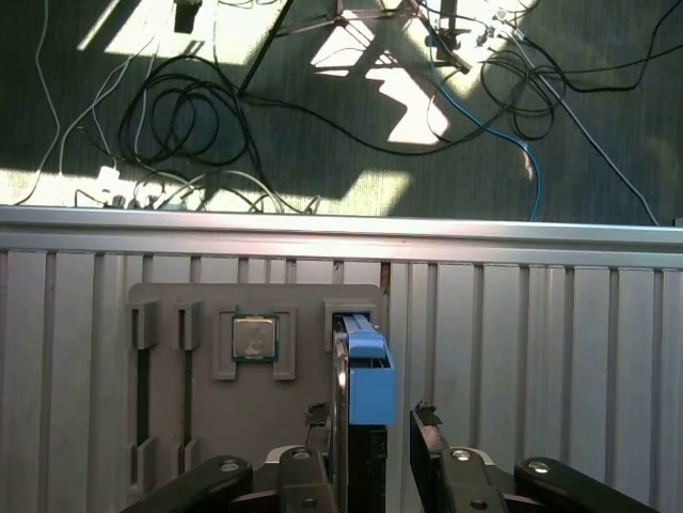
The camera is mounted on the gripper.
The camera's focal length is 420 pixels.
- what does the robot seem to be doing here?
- It seems to be picking up or placing a slim part with a blue end at a slot in a grey fixture.
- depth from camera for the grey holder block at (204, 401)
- The depth is 0.341 m.
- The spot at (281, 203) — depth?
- Somewhere near 1.167 m.
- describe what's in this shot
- A black two-finger gripper is around a slim part with a blue end at a grey fixture that also holds a processor chip, with tangled cables on the sunlit floor beyond.
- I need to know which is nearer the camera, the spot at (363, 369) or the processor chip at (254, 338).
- It's the spot at (363, 369).
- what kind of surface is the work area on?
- It's a ribbed, silvery-grey surface with a metal rail along its far edge.
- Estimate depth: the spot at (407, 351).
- Its depth is about 0.356 m.
